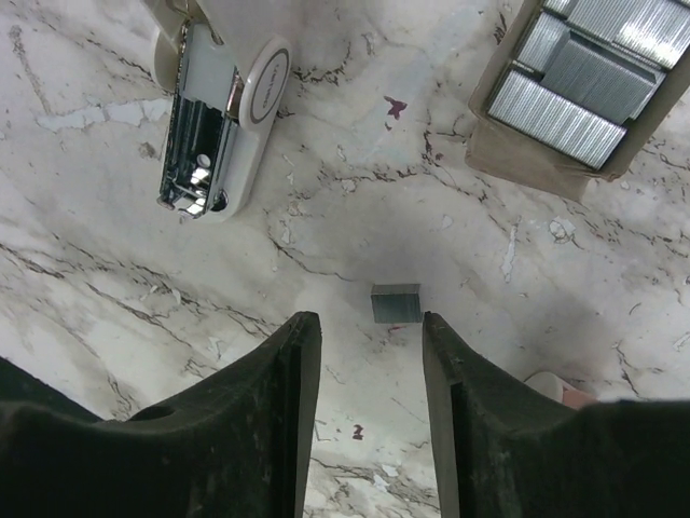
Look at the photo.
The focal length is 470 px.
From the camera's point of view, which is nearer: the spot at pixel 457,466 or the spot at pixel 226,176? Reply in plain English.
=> That's the spot at pixel 457,466.
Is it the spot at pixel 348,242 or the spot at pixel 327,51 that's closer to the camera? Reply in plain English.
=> The nearer one is the spot at pixel 327,51.
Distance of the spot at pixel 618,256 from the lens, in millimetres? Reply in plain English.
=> 137mm or so.
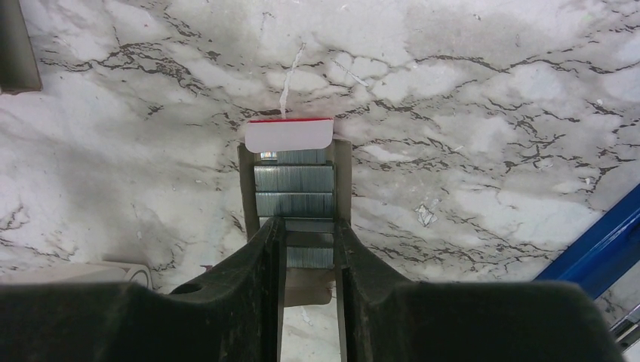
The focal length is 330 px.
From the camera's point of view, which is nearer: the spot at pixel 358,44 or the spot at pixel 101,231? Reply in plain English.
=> That's the spot at pixel 358,44.
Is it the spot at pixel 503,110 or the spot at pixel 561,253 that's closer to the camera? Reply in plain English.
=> The nearer one is the spot at pixel 503,110.
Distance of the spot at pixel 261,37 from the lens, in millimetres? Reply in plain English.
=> 128mm or so.
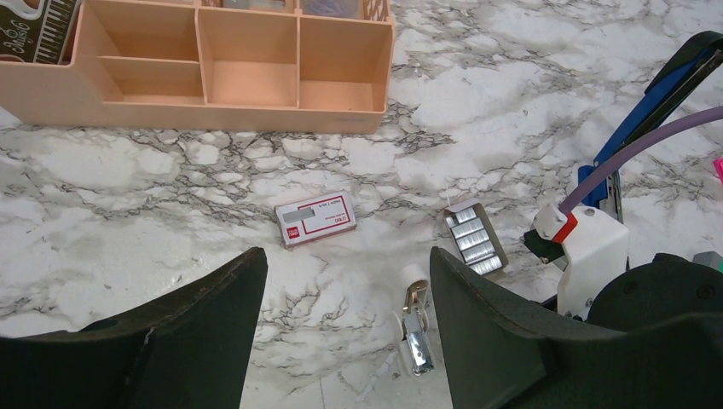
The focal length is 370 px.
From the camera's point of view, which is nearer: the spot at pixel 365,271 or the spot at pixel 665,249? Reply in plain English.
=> That's the spot at pixel 365,271.
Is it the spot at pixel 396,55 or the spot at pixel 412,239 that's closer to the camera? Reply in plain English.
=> The nearer one is the spot at pixel 412,239.
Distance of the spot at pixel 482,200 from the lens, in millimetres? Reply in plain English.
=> 390mm or so.
